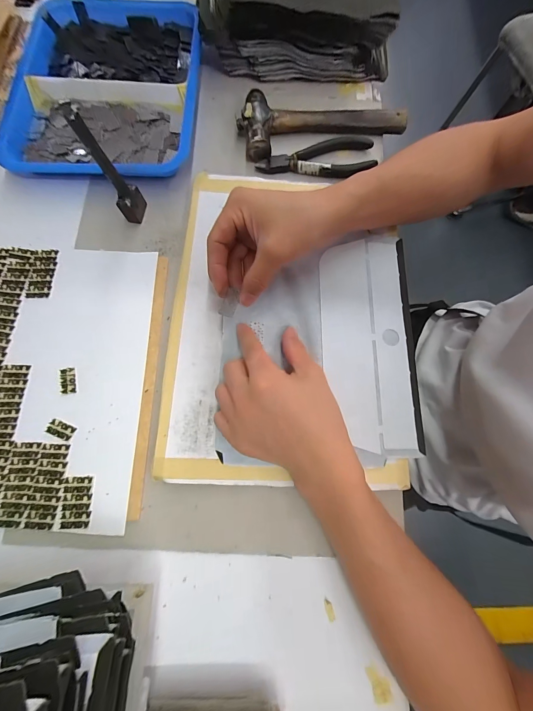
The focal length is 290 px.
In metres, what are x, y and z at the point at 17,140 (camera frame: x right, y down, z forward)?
(-0.291, -0.255, 0.353)

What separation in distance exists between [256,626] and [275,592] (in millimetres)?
30

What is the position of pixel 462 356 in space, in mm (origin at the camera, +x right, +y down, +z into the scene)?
(276, -1, 394)

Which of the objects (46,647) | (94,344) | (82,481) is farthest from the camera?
(94,344)

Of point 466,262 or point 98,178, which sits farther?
point 466,262

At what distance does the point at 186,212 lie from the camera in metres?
0.35

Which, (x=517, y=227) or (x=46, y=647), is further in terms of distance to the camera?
(x=517, y=227)

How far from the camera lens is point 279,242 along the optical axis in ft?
0.80

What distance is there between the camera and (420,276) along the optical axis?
129.1cm

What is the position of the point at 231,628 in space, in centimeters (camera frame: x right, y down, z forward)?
(-2.9, 23.7, 27.0)

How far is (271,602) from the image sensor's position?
27.2cm

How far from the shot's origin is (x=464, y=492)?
38.5cm

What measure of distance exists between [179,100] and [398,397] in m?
0.44

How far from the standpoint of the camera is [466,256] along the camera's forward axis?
1202mm

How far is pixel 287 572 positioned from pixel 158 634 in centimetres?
11.9

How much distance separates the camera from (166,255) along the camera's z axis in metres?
0.34

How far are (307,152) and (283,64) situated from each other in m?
0.12

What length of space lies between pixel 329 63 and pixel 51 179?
36.2cm

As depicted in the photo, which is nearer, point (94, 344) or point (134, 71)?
point (94, 344)

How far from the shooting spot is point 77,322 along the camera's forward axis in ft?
1.08

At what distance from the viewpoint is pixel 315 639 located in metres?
0.26

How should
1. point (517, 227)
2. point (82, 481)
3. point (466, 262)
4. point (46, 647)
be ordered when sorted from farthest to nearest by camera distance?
point (466, 262), point (517, 227), point (82, 481), point (46, 647)

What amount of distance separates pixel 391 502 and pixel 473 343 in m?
0.25
